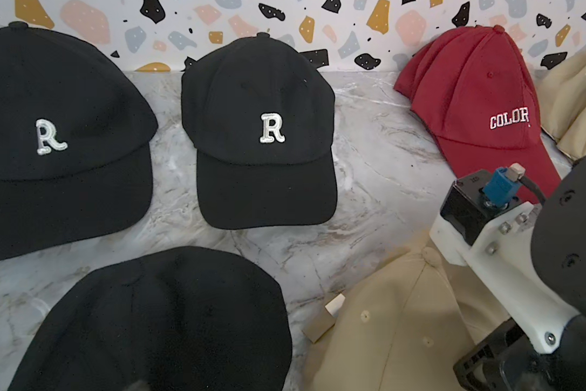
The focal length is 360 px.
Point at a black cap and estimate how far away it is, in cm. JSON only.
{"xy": [48, 121], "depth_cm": 35.1}
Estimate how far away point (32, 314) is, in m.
0.308
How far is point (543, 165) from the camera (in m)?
0.486
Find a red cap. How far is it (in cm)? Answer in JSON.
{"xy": [465, 82], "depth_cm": 47.8}
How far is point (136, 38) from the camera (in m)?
0.537
